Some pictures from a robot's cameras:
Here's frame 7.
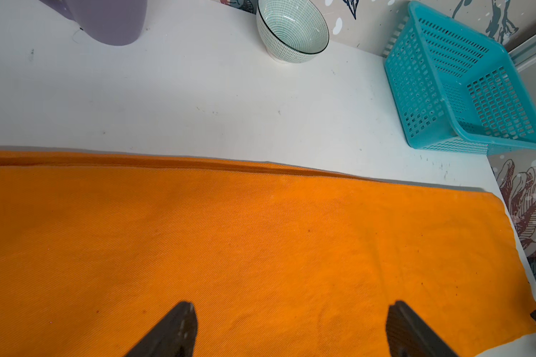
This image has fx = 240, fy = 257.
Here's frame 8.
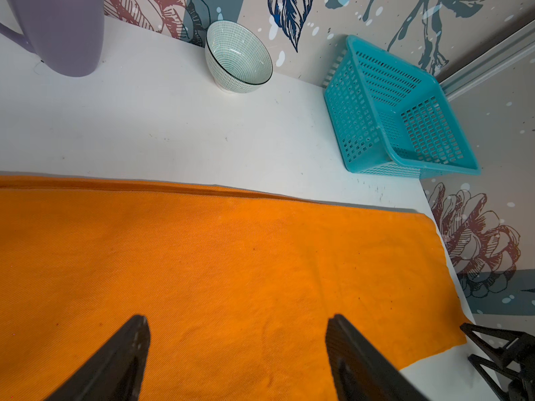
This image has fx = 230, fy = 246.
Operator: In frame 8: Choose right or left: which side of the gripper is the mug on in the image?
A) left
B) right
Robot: A)
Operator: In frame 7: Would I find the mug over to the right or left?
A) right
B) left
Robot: B)
